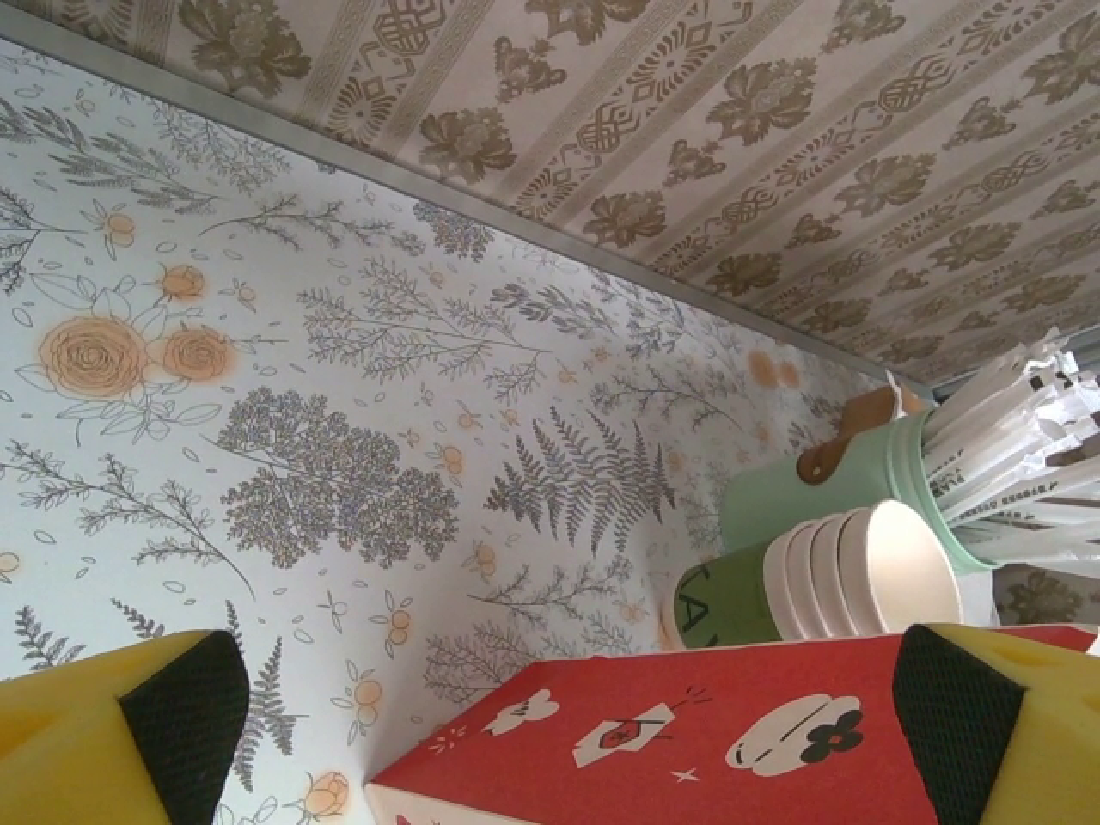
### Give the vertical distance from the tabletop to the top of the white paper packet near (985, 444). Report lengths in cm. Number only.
21.6

